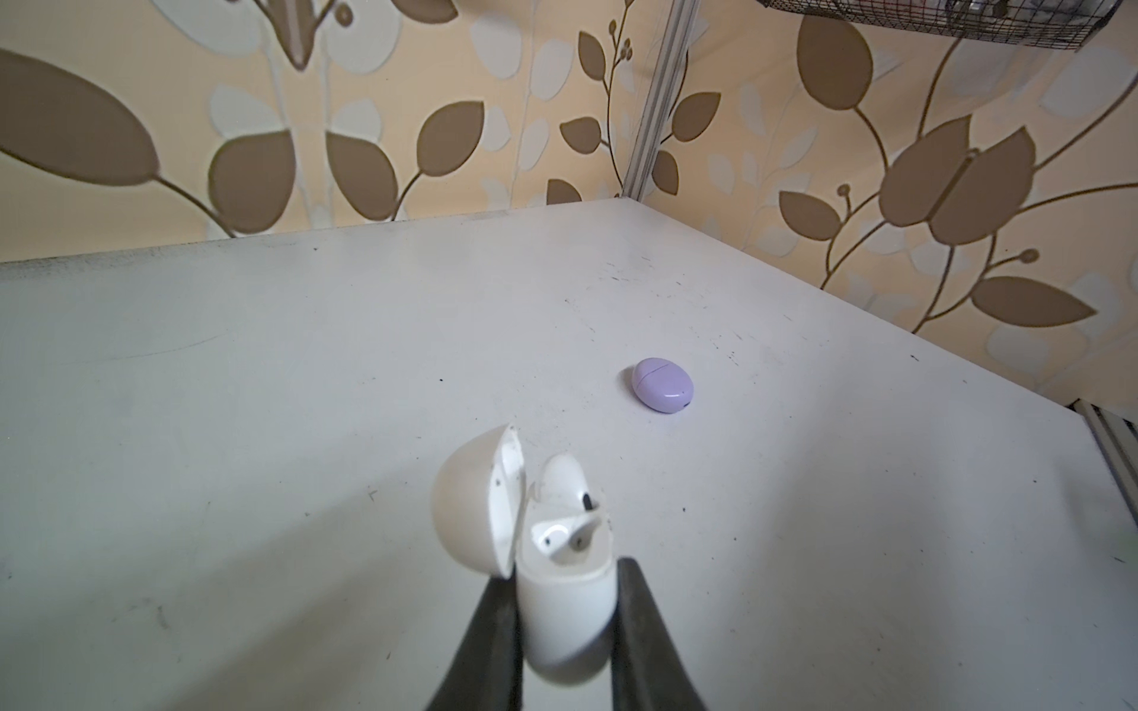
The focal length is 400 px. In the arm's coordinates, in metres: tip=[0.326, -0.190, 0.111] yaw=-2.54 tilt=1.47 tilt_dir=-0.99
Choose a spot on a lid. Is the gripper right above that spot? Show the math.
Lid: pixel (472, 499)
Going straight down, the gripper lands at: (565, 583)
Offset right in the picture ≈ -0.024 m
Offset up in the picture ≈ 0.004 m
Picture right, in the arm's axes = (cos(yaw), sin(yaw)) = (cos(-2.54), sin(-2.54)) = (-0.824, -0.566)
Picture up, in the arm's axes = (-sin(yaw), cos(yaw)) = (0.566, -0.824)
Move = offset right × picture right + offset up × picture up = -0.024 × (-0.824, -0.566) + 0.004 × (0.566, -0.824) = (0.022, 0.010) m
Goal = tip + move = (0.326, -0.190) + (0.022, 0.010) = (0.348, -0.180) m
Length of the move = √(0.022² + 0.010²) = 0.024 m
Lined up (within 0.02 m)? 0.024 ≥ 0.02, so no
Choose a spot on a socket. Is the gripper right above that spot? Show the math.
Socket: pixel (558, 540)
Going straight down, the gripper lands at: (565, 583)
Offset right in the picture ≈ -0.005 m
Offset up in the picture ≈ -0.002 m
Picture right, in the arm's axes = (cos(yaw), sin(yaw)) = (cos(-2.54), sin(-2.54)) = (-0.824, -0.566)
Picture up, in the arm's axes = (-sin(yaw), cos(yaw)) = (0.566, -0.824)
Move = offset right × picture right + offset up × picture up = -0.005 × (-0.824, -0.566) + (-0.002) × (0.566, -0.824) = (0.003, 0.004) m
Goal = tip + move = (0.326, -0.190) + (0.003, 0.004) = (0.329, -0.186) m
Length of the move = √(0.003² + 0.004²) = 0.005 m
Lined up (within 0.02 m)? 0.005 < 0.02, so yes
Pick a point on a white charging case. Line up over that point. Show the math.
White charging case: pixel (564, 620)
Going straight down, the gripper lands at: (565, 583)
Offset right in the picture ≈ -0.003 m
Offset up in the picture ≈ -0.015 m
Picture right, in the arm's axes = (cos(yaw), sin(yaw)) = (cos(-2.54), sin(-2.54)) = (-0.824, -0.566)
Picture up, in the arm's axes = (-sin(yaw), cos(yaw)) = (0.566, -0.824)
Move = offset right × picture right + offset up × picture up = -0.003 × (-0.824, -0.566) + (-0.015) × (0.566, -0.824) = (-0.006, 0.014) m
Goal = tip + move = (0.326, -0.190) + (-0.006, 0.014) = (0.320, -0.176) m
Length of the move = √((-0.006)² + 0.014²) = 0.015 m
Lined up already (within 0.02 m)? 0.015 < 0.02, so yes
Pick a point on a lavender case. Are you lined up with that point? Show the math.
Lavender case: pixel (662, 383)
Going straight down, the gripper lands at: (565, 583)
Offset right in the picture ≈ 0.091 m
Offset up in the picture ≈ 0.194 m
Picture right, in the arm's axes = (cos(yaw), sin(yaw)) = (cos(-2.54), sin(-2.54)) = (-0.824, -0.566)
Picture up, in the arm's axes = (-sin(yaw), cos(yaw)) = (0.566, -0.824)
Move = offset right × picture right + offset up × picture up = 0.091 × (-0.824, -0.566) + 0.194 × (0.566, -0.824) = (0.035, -0.211) m
Goal = tip + move = (0.326, -0.190) + (0.035, -0.211) = (0.361, -0.401) m
Length of the move = √(0.035² + (-0.211)²) = 0.214 m
Lined up (within 0.02 m)? 0.214 ≥ 0.02, so no
